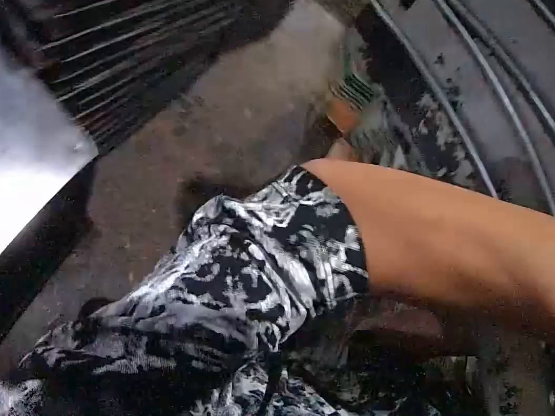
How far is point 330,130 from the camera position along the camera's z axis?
2.25 m

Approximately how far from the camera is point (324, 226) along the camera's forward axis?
147mm

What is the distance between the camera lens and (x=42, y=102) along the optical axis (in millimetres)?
499

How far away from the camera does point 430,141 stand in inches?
9.61

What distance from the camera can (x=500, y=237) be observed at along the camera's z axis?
10.6cm

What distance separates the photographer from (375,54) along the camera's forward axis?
30.4 centimetres

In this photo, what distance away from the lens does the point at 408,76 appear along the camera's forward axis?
0.861 ft

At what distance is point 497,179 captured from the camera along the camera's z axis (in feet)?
0.61

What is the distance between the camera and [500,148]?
18.3 centimetres
